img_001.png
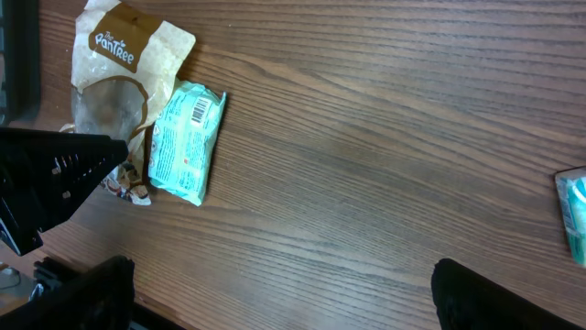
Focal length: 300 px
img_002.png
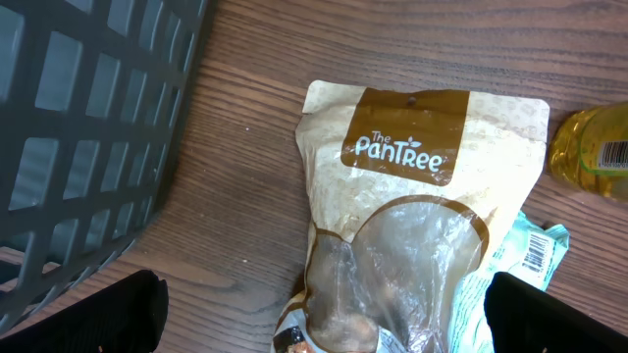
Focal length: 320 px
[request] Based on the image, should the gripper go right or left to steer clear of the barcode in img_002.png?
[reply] left
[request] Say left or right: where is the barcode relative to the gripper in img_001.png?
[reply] left
